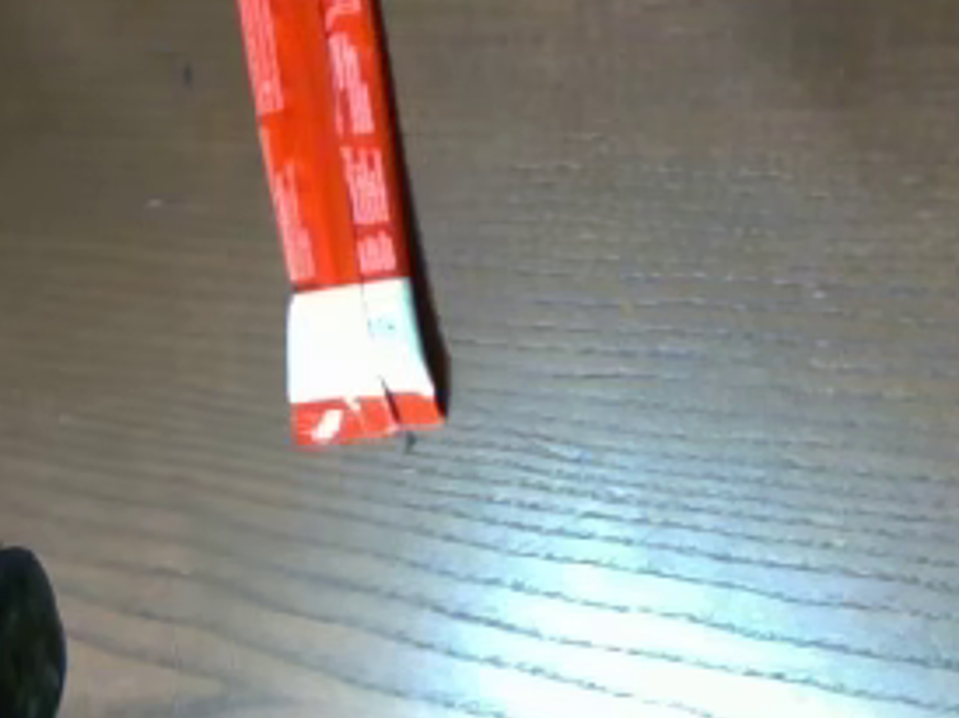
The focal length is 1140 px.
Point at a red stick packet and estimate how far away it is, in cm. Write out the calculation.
Pixel: (358, 376)
Edges: (257, 105), (385, 86)
Size in pixels = √((385 - 257)² + (105 - 86)²) = 129 px
True size ≈ 3.1 cm
Depth = focal length · true size / size in pixels = 1140 · 3.1 / 129 = 27.4 cm
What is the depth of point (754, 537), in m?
0.23
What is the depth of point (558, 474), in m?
0.25
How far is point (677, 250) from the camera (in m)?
0.24
